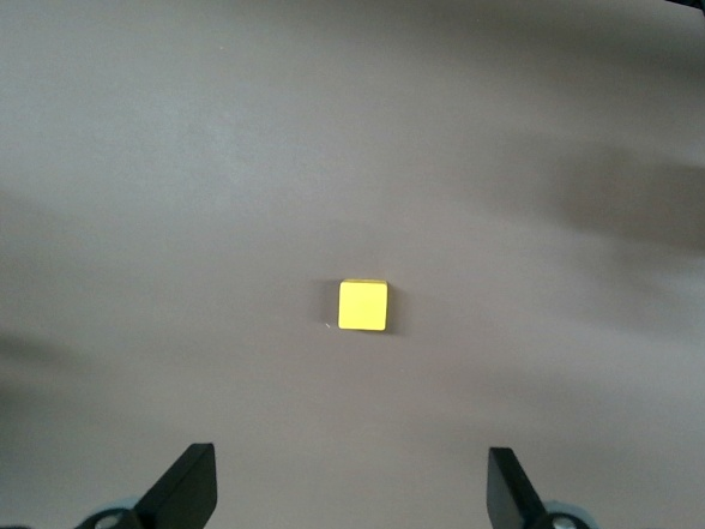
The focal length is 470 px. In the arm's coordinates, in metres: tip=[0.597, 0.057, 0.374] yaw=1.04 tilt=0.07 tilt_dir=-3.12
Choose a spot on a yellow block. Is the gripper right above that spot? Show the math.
Yellow block: at (361, 296)
Going straight down, the gripper lands at: (384, 327)
Offset right in the image ≈ -0.025 m
Offset up in the image ≈ 0.033 m
Image right, in the arm's axes = (cos(yaw), sin(yaw)) = (cos(1.04), sin(1.04)) = (0.506, 0.862)
Image up, in the arm's axes = (-sin(yaw), cos(yaw)) = (-0.862, 0.506)
Move = offset right × image right + offset up × image up = -0.025 × (0.506, 0.862) + 0.033 × (-0.862, 0.506) = (-0.041, -0.005) m
Target = tip + move = (0.597, 0.057) + (-0.041, -0.005) = (0.556, 0.052) m
Distance to move = √((-0.041)² + (-0.005)²) = 0.041 m
Lined up (within 0.02 m)? 0.041 ≥ 0.02, so no
